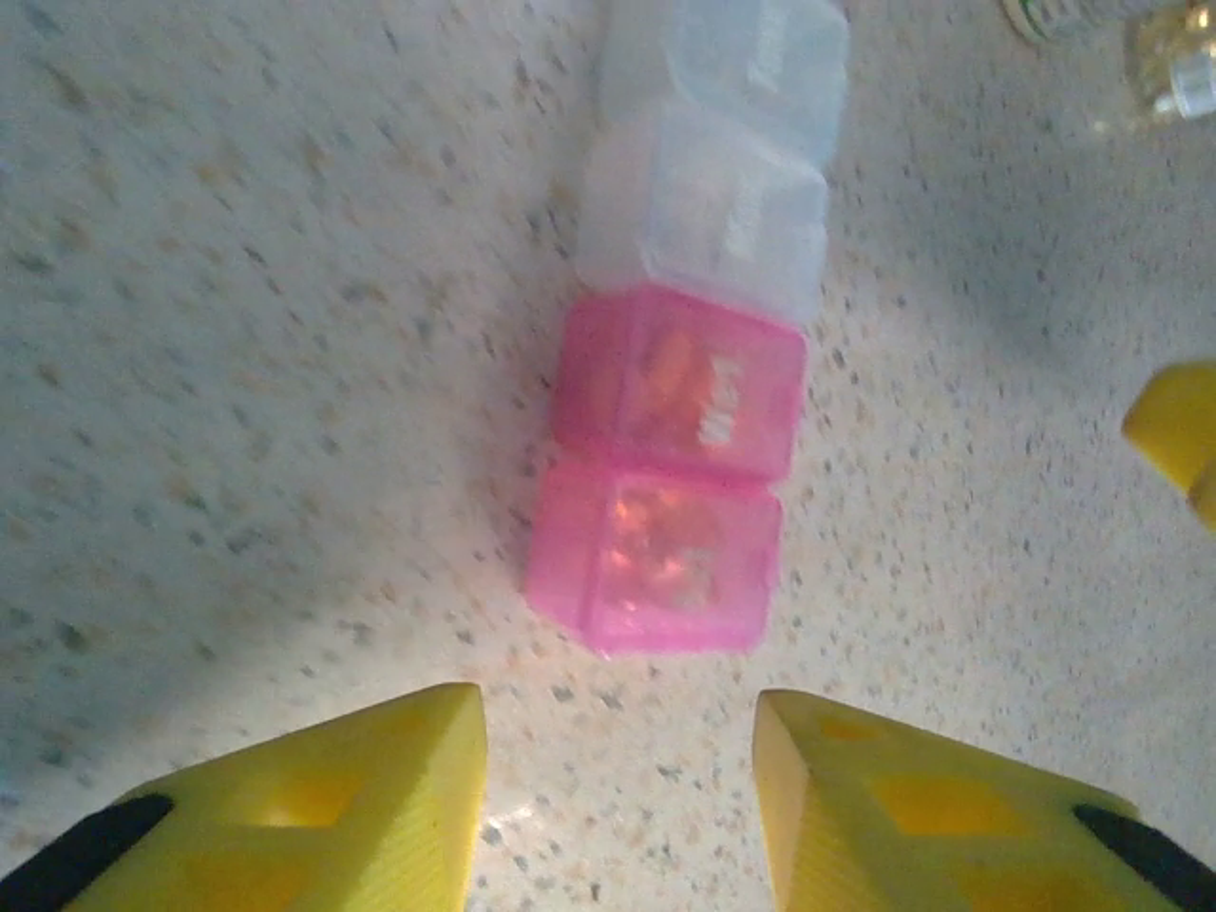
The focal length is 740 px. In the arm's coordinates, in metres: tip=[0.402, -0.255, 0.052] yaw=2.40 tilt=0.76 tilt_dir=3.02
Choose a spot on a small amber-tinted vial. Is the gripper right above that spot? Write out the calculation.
Small amber-tinted vial: at (1163, 57)
Where the gripper would land: (478, 648)
Error right in the image ≈ 0.240 m
Error up in the image ≈ 0.155 m
Image right, in the arm's axes = (cos(yaw), sin(yaw)) = (cos(2.40), sin(2.40)) = (-0.737, 0.675)
Image up, in the arm's axes = (-sin(yaw), cos(yaw)) = (-0.675, -0.737)
Move = error right × image right + error up × image up = 0.240 × (-0.737, 0.675) + 0.155 × (-0.675, -0.737) = (-0.282, 0.048) m
New position = tip + move = (0.402, -0.255) + (-0.282, 0.048) = (0.120, -0.207) m
Length of the move = √((-0.282)² + 0.048²) = 0.286 m
Lined up (within 0.02 m)? 0.286 ≥ 0.02, so no
